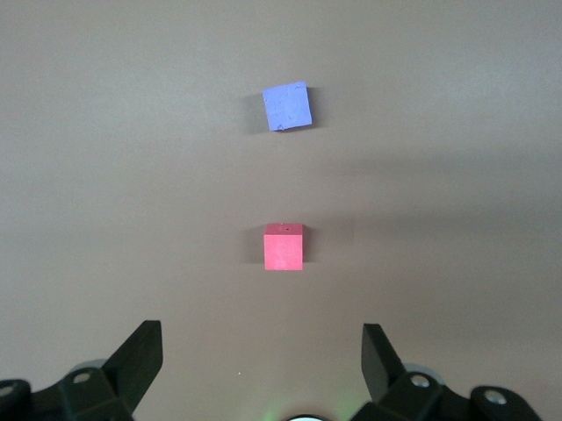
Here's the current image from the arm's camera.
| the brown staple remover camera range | Not found. |
| camera-to-red-pink cube distance | 53.1cm. |
| purple-blue cube (x, y) | (288, 107) |
